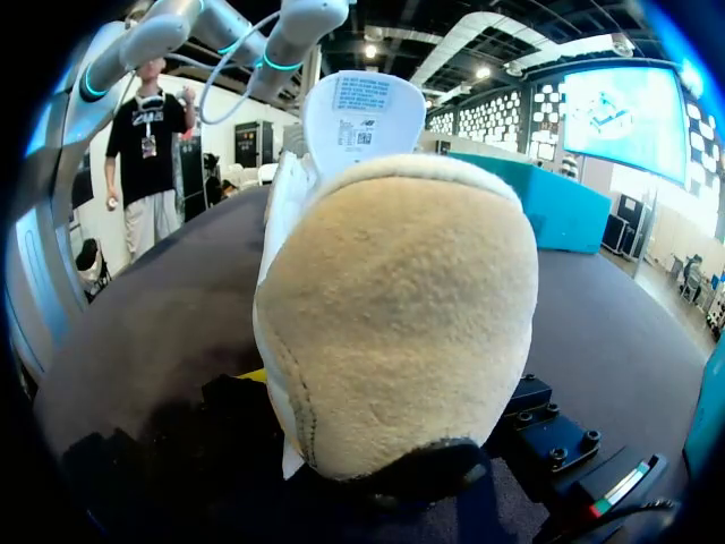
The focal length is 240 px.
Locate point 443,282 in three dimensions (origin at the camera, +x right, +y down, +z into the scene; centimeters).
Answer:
(1.3, 0.1, 4.5)

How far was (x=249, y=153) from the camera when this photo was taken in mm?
3761

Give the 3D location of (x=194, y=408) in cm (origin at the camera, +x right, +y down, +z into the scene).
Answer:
(-10.9, 7.7, 9.4)

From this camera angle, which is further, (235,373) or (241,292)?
(241,292)

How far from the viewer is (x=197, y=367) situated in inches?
4.73

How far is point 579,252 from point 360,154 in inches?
19.89

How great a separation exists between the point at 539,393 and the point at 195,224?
1.840 ft

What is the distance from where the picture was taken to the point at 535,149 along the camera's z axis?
429.8 cm

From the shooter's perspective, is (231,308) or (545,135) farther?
(545,135)

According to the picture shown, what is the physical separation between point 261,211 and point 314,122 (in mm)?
394

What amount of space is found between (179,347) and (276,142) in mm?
5361

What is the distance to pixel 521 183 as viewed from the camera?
0.31 m

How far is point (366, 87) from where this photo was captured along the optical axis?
0.354ft

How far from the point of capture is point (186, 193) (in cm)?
191.9

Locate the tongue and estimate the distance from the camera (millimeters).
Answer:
(364, 113), 122 millimeters

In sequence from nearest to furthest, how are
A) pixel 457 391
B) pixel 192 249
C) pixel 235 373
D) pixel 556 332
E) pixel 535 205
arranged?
1. pixel 457 391
2. pixel 235 373
3. pixel 556 332
4. pixel 192 249
5. pixel 535 205

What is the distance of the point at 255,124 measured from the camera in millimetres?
3544

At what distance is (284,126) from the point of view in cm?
249.5
